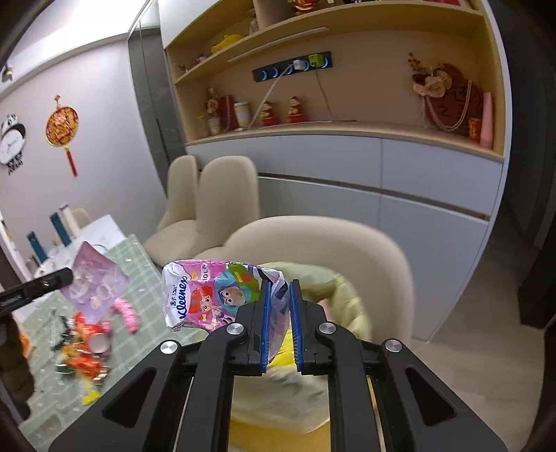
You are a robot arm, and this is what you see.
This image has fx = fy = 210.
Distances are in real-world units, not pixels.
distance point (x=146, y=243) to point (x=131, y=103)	1.47 meters
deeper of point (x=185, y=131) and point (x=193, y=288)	point (x=185, y=131)
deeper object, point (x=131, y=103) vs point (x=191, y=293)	point (x=131, y=103)
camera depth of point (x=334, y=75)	0.77 meters
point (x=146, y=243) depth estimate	1.36 meters
